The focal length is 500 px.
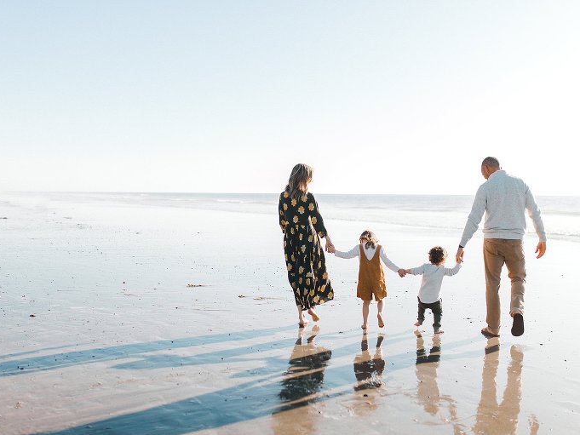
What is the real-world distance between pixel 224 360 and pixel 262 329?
124 centimetres

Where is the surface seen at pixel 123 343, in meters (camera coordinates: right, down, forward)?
(-1.79, 1.35, 5.40)

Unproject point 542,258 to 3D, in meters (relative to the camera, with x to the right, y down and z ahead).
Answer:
(6.42, 1.04, 12.72)

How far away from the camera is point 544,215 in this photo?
40156 mm

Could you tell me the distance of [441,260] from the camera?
6430 mm

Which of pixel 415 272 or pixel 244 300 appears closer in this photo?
pixel 415 272

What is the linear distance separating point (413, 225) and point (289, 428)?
82.2ft

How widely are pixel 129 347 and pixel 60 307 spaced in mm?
2186

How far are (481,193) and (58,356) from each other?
5.01m

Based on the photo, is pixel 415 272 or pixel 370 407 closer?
pixel 370 407

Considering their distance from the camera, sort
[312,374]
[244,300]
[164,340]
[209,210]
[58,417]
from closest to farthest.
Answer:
[58,417] → [312,374] → [164,340] → [244,300] → [209,210]

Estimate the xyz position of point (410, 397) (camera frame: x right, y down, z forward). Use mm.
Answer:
(978, 1464, 4078)

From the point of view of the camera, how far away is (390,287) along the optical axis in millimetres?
8869

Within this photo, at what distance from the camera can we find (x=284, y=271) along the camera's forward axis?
33.7ft

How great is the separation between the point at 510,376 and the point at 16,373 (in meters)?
4.44

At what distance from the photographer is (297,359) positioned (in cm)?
497

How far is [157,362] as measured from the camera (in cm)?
483

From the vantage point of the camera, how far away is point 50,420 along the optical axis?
351cm

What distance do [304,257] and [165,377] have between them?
106 inches

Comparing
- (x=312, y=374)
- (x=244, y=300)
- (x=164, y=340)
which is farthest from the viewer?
(x=244, y=300)

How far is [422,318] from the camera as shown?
6.27 metres

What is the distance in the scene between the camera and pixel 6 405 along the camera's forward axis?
3743 mm
